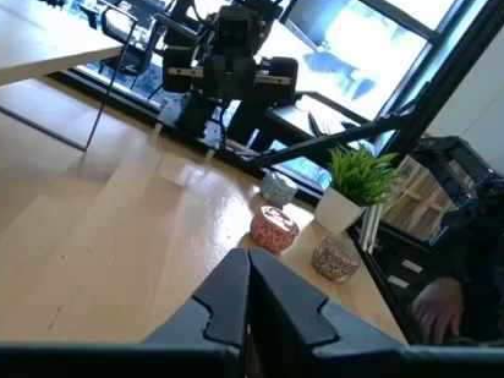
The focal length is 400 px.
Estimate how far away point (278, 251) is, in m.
0.55
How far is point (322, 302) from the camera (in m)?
0.07
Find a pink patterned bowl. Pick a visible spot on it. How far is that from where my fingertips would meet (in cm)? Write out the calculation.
Where the fingertips would meet: pixel (244, 265), depth ≈ 11.0 cm
Pink patterned bowl: pixel (273, 228), depth ≈ 53.5 cm
Forward = object depth − fingertip depth = 53.5 − 11.0 = 42.5 cm
Right of the fingertips ≈ 7.8 cm
Down from the fingertips ≈ 2.4 cm
Total distance = √(forward² + right² + down²) = √(42.5² + 7.8² + 2.4²) = 43.3 cm
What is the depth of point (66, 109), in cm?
62.7
